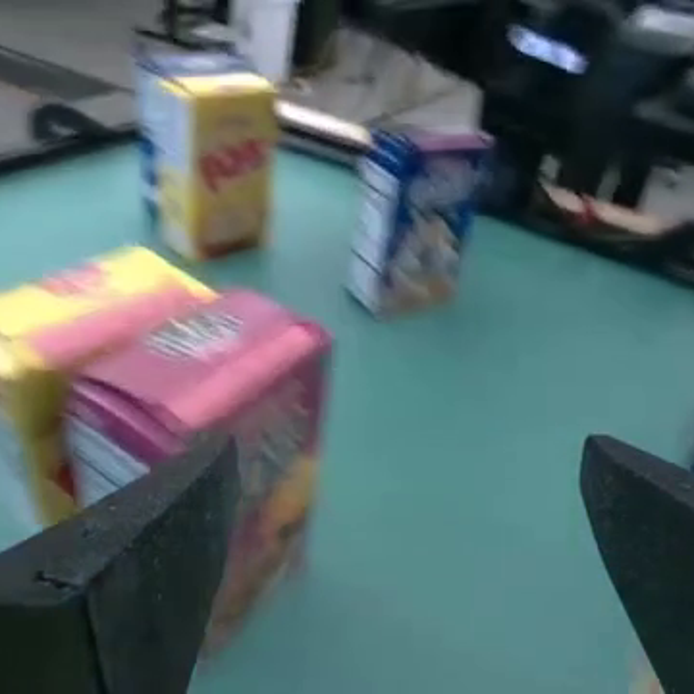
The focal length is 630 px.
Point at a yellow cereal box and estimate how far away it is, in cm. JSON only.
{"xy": [203, 95], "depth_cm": 39.9}
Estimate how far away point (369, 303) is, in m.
0.438
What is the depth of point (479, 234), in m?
0.575
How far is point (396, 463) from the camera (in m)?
0.328
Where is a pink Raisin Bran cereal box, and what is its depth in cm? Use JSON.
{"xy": [220, 373], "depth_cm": 17.6}
